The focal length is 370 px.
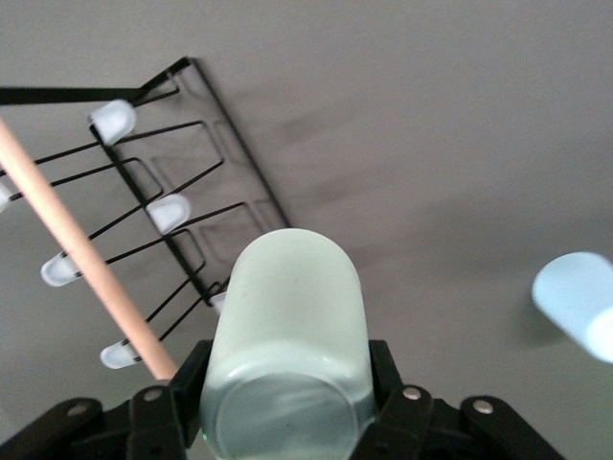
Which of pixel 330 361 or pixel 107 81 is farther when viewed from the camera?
pixel 107 81

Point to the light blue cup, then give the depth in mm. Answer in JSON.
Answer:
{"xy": [577, 303], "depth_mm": 319}

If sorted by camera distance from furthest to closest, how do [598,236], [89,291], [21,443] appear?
1. [89,291]
2. [598,236]
3. [21,443]

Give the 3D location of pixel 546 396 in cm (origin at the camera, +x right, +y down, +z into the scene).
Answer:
(27.4, 19.0, 42.3)

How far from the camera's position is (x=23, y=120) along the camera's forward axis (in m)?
0.386

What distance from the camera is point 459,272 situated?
1.265 ft

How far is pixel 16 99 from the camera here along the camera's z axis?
0.228 m

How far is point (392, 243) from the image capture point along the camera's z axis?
384 mm

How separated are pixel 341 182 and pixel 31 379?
0.511m

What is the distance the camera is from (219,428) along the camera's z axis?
0.119 m

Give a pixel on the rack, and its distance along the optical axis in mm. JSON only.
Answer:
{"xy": [191, 230], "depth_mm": 404}

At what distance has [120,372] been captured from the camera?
0.488 metres

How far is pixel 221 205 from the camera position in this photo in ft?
1.285

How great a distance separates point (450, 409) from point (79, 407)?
0.110 m

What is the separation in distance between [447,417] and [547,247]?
32.5 cm

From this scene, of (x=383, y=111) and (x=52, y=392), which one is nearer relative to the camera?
(x=383, y=111)

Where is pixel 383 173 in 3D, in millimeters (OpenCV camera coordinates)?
(73, -56, 361)

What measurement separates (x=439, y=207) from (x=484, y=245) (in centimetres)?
6.2

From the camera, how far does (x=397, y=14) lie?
1.029 ft
